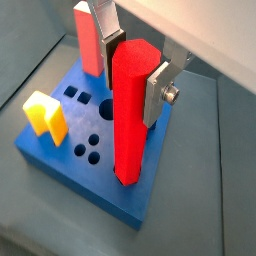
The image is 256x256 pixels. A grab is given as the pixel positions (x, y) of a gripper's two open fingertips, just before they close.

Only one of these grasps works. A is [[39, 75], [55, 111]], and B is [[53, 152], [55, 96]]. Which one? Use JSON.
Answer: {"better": "B", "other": "finger_hits_object"}

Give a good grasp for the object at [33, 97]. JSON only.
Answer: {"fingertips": [[52, 97], [54, 150]]}

